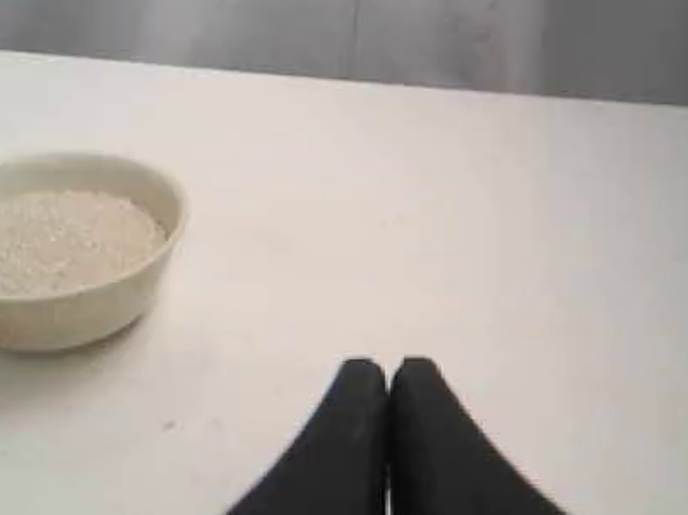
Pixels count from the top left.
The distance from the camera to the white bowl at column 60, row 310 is 364 mm.
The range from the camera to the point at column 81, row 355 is 400 mm.
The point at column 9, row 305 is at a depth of 353 mm.
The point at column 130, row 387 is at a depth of 384 mm.
